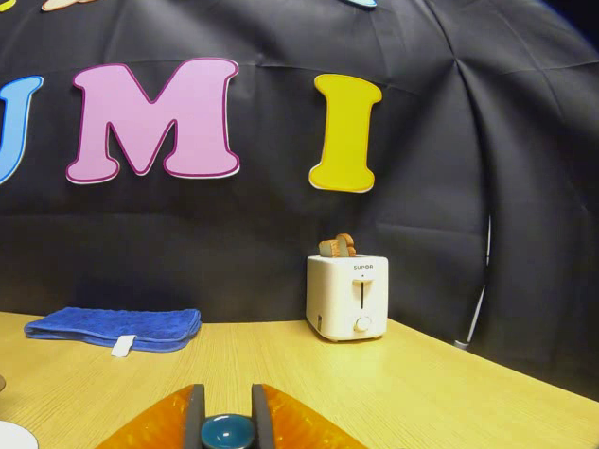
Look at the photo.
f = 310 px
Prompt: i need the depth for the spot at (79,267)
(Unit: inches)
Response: Around 21.7in

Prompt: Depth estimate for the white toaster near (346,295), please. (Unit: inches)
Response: Around 20.2in

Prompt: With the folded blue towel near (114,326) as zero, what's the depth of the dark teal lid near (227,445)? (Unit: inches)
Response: Around -16.5in

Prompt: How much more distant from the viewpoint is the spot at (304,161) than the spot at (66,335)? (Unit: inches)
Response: Around 9.3in

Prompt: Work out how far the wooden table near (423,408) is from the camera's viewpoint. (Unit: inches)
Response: Around 10.3in

